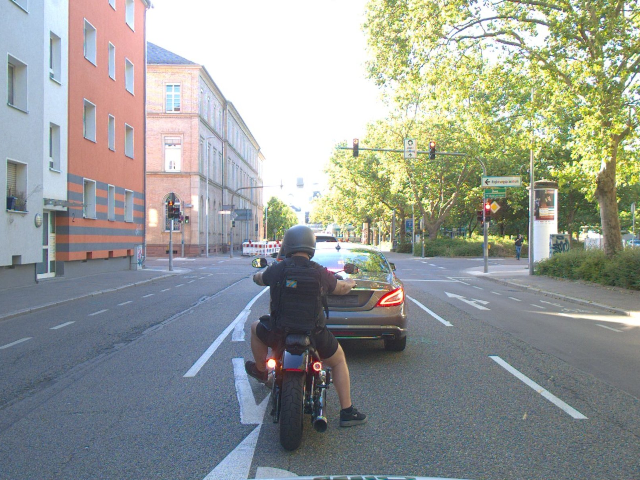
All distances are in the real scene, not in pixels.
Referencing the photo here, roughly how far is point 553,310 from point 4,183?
564 inches

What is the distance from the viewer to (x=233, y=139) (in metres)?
66.6

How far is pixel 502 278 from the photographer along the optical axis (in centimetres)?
2479

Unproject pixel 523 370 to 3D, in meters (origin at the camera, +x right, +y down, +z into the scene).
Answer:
(2.42, 1.48, 7.65)

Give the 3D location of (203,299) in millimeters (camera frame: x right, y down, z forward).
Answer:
(-2968, 1452, 16546)

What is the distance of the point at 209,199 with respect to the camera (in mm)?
53376

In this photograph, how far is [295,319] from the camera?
484cm

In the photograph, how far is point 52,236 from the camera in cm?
2162

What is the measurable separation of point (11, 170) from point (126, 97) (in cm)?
1069

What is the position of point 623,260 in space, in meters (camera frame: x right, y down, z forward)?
(8.80, 0.56, 18.62)

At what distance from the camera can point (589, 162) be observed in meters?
21.7

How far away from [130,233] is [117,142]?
13.4ft

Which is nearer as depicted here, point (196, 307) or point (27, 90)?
point (196, 307)

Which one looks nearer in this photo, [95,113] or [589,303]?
[589,303]

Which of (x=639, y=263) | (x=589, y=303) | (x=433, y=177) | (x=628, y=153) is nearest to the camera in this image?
(x=589, y=303)

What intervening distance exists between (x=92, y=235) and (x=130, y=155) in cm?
645

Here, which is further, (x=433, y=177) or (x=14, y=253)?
(x=433, y=177)

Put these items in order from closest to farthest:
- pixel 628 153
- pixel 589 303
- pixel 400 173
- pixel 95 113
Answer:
pixel 589 303, pixel 628 153, pixel 95 113, pixel 400 173

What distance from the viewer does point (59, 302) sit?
15426 mm

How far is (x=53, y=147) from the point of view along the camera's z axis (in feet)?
69.9

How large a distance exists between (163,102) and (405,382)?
44.6 m

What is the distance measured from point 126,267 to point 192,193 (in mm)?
19838

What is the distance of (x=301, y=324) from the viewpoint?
482cm
